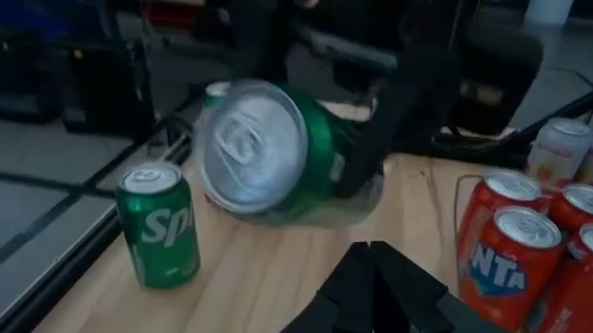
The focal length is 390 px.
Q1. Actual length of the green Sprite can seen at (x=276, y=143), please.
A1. 3.5in

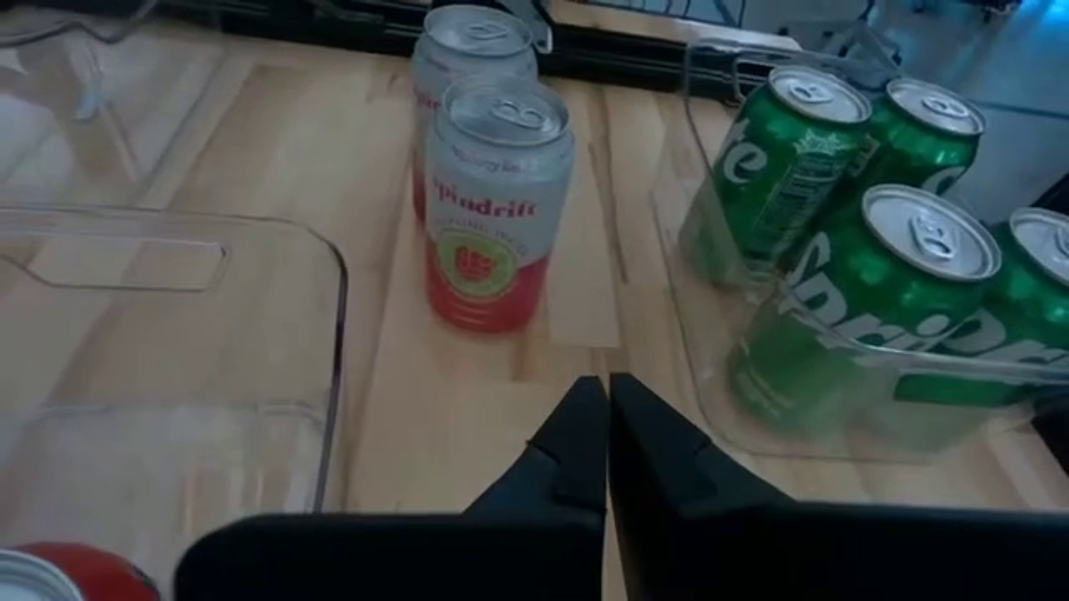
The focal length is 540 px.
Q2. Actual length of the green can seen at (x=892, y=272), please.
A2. 5.1in

